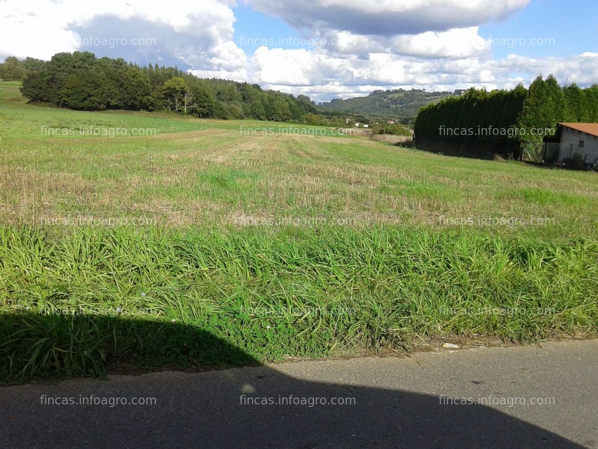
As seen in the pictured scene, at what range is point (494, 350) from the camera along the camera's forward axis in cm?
452

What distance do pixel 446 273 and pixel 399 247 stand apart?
2.49ft

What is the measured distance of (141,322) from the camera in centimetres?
415

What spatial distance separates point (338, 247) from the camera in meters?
5.89

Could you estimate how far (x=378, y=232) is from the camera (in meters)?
6.81

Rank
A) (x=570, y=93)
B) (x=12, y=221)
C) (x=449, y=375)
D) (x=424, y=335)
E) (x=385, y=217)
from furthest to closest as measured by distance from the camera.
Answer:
(x=570, y=93), (x=385, y=217), (x=12, y=221), (x=424, y=335), (x=449, y=375)

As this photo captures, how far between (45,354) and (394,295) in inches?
133

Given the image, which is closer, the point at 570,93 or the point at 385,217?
the point at 385,217

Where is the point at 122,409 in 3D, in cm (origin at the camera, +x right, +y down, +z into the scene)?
(-127, 133, 326)

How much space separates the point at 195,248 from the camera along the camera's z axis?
542cm

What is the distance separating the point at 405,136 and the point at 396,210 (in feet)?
179

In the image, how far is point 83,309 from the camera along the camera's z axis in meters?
4.18

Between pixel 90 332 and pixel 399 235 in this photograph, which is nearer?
pixel 90 332

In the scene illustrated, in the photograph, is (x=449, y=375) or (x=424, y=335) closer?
(x=449, y=375)

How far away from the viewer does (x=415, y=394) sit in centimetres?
359

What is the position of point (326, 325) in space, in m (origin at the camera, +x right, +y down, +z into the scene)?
(0.27, 1.00, 4.49)

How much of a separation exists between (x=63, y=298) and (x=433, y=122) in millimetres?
51093

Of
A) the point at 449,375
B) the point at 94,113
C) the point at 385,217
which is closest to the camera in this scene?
the point at 449,375

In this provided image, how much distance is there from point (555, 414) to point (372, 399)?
4.50ft

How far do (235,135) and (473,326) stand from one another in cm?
5025

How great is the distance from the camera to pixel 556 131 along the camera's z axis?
3203 centimetres

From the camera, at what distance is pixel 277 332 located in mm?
4309

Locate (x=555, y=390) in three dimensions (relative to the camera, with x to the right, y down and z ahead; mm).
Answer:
(2134, 1378, 3758)
